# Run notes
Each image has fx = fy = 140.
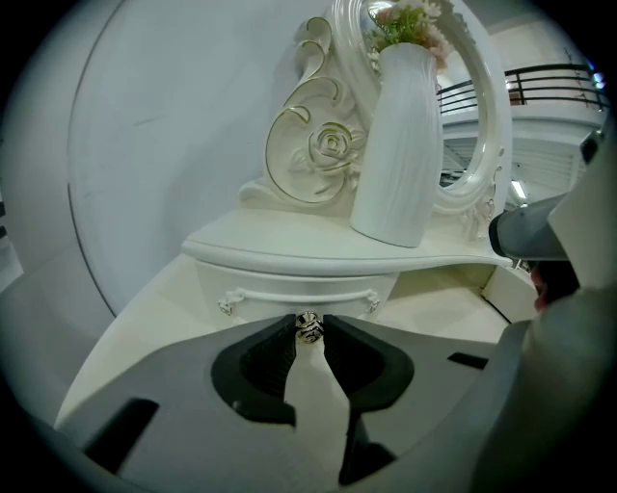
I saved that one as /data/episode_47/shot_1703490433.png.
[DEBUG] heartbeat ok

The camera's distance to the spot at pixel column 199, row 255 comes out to 9 centimeters.
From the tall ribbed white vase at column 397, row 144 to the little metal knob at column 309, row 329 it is 18 centimeters.
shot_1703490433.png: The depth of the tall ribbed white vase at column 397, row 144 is 11 centimeters.
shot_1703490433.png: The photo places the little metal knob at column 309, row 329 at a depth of 10 centimeters.
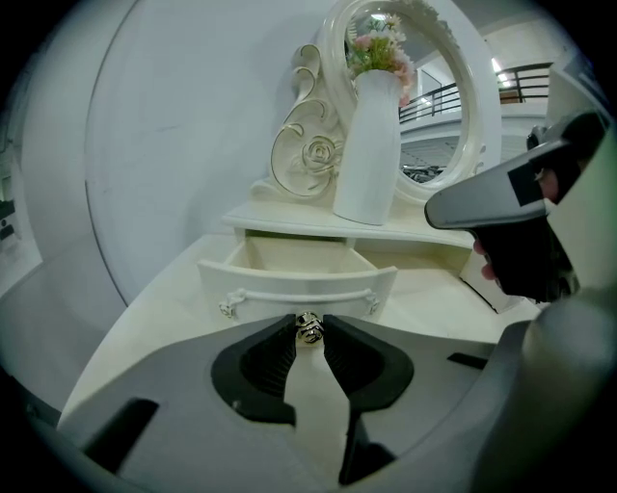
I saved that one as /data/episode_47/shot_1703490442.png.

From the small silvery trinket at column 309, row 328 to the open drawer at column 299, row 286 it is 3 centimeters.
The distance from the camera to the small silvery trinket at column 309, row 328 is 10 centimeters.
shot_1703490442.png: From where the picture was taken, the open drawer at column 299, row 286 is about 10 centimeters away.
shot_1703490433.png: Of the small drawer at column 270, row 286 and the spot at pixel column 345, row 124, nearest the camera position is the small drawer at column 270, row 286.
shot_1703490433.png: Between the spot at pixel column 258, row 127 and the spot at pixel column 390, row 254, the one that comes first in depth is the spot at pixel column 390, row 254.
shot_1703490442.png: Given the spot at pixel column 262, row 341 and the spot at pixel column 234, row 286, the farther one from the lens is the spot at pixel column 234, row 286.
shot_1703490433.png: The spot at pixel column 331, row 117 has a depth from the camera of 16 centimeters.
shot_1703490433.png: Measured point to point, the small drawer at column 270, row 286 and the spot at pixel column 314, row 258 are 4 centimeters apart.
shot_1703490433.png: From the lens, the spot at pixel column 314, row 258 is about 9 centimeters away.
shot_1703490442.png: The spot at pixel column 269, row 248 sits 19 centimeters from the camera.
